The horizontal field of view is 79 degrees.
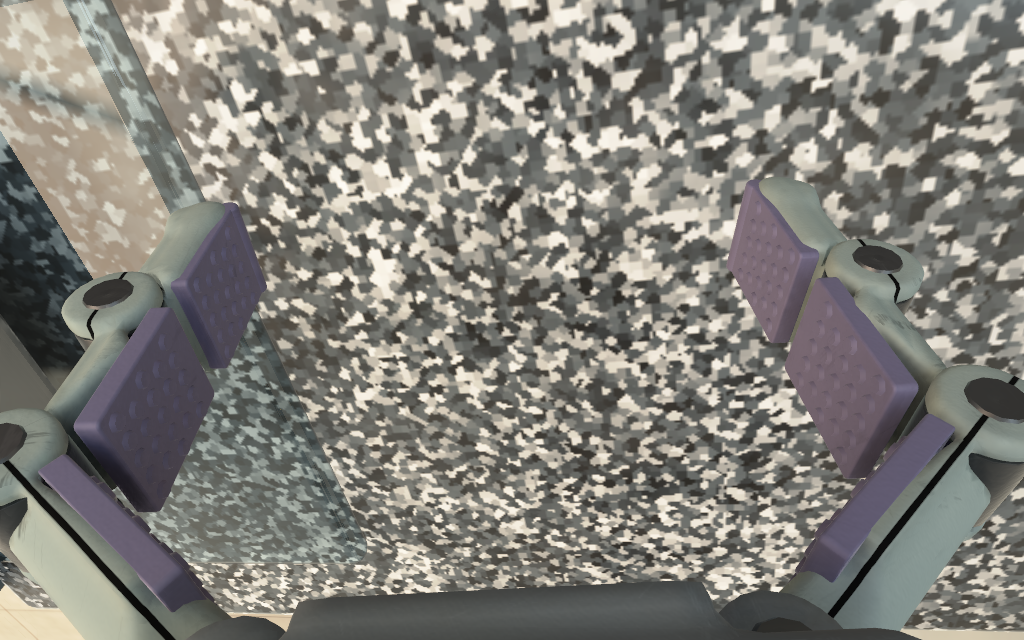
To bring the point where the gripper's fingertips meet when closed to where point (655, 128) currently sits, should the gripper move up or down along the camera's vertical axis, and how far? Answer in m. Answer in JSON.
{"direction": "up", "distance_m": 0.039}

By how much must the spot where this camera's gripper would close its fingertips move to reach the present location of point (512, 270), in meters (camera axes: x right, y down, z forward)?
(0.004, 0.002, 0.085)

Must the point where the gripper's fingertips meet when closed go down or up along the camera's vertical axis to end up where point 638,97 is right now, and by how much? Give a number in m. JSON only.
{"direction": "up", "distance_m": 0.046}

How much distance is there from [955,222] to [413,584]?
303 millimetres

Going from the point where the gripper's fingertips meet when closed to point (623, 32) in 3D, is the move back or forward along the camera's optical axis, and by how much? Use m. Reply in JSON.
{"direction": "forward", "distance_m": 0.037}

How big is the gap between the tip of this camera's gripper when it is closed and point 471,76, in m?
0.07

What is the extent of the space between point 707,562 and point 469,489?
122mm

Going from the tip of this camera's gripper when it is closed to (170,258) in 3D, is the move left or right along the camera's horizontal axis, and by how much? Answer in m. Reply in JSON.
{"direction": "left", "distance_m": 0.058}

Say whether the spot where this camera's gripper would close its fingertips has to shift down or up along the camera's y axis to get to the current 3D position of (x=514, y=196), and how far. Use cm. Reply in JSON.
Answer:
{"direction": "up", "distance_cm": 2.2}

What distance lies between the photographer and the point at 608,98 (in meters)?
0.19

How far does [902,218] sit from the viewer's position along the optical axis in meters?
0.20

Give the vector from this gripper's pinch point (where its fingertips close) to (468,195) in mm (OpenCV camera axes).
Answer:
(-11, -22, 71)

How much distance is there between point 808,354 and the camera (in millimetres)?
110

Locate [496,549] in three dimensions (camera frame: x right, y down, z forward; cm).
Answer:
(-0.8, 11.7, 31.9)

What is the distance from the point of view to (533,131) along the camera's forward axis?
0.638 ft

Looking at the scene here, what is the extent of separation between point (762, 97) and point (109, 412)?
177mm

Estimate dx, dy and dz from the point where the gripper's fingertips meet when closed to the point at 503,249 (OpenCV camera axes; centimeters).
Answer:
(0.1, -0.5, 8.1)

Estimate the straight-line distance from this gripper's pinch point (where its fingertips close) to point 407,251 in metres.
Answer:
0.09

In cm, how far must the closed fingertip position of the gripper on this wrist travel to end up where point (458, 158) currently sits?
7.3

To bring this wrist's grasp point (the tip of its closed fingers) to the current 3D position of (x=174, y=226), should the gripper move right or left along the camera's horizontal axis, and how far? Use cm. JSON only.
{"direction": "left", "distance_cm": 6.2}
